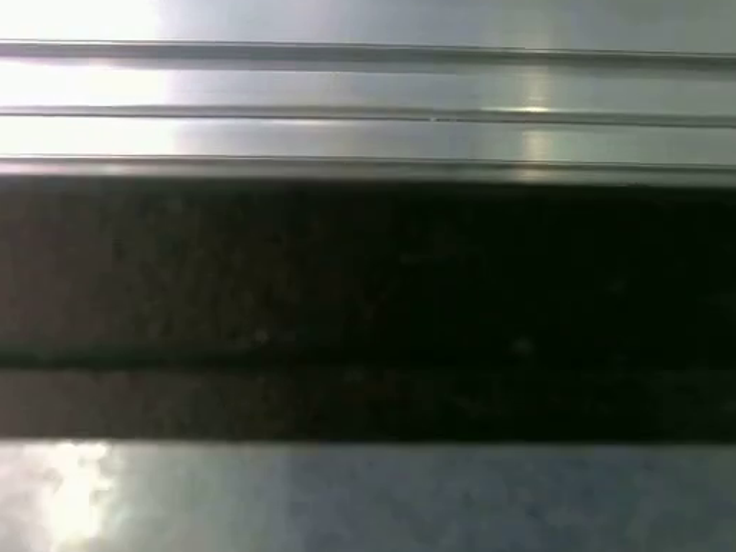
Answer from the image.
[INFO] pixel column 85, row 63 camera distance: 199mm.
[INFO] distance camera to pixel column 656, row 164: 214mm.
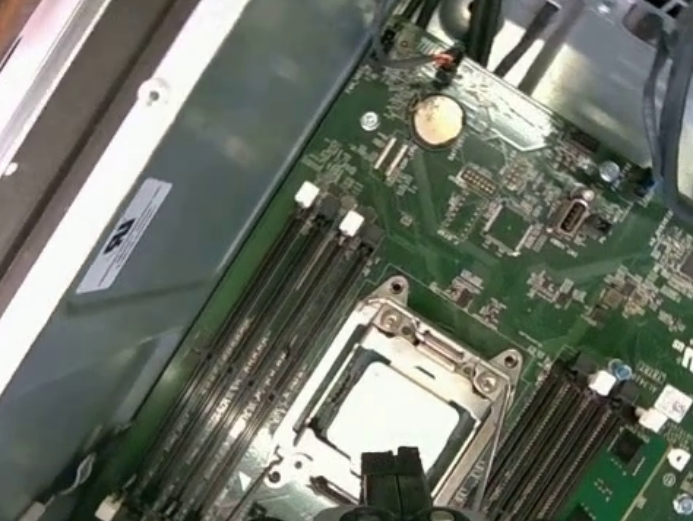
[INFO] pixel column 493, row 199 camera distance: 238mm.
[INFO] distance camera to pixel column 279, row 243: 239mm.
